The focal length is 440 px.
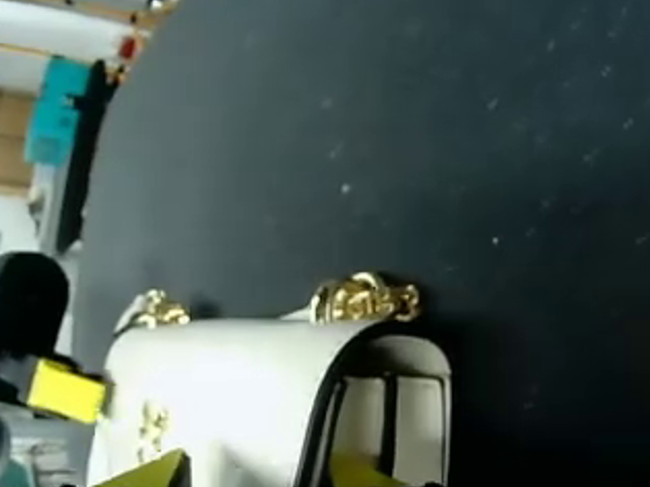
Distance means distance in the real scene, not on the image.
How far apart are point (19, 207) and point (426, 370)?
3.19 m

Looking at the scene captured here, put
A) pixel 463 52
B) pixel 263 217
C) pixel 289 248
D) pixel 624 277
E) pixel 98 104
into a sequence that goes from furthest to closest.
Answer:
pixel 98 104 → pixel 263 217 → pixel 289 248 → pixel 463 52 → pixel 624 277

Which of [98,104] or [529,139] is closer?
[529,139]

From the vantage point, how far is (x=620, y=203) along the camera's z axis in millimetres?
93

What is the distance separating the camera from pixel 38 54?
2.52 m

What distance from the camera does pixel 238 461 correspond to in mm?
112

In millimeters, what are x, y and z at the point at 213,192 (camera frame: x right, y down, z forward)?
(-71, -34, 276)

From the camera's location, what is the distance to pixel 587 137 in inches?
4.02

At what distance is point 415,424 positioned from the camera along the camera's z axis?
0.12 m

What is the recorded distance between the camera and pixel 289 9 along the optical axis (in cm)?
24.2

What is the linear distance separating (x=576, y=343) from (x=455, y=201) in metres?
0.06

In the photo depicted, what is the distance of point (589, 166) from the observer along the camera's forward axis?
10.1 cm

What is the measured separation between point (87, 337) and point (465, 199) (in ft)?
1.91

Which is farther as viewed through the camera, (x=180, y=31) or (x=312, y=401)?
(x=180, y=31)

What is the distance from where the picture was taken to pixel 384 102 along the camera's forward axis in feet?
0.55

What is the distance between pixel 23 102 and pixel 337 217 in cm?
341.9

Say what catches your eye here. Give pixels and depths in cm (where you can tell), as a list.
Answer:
- bag (228, 415): 12.4 cm
- gold chain (360, 298)

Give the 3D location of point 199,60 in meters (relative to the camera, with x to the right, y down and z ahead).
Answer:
(-0.105, -0.165, 0.355)
